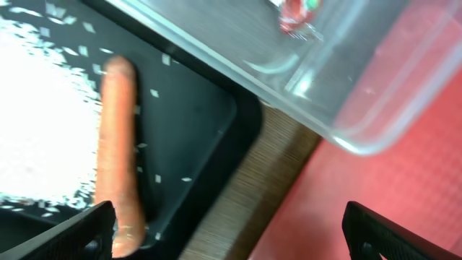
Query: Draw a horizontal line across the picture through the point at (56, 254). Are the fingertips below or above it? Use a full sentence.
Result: The fingertips appear above the point at (56, 254) in the picture.
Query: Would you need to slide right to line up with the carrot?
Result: No.
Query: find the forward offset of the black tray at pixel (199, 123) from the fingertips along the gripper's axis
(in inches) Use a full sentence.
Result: Projected onto the approach axis, the distance from the fingertips to the black tray comes to 4.1 inches.
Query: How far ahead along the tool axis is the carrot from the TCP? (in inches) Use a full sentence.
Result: For the fingertips to be even with the carrot, the arm must advance 2.4 inches.
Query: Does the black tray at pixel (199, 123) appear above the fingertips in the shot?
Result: Yes.
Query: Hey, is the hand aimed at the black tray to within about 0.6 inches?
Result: No.
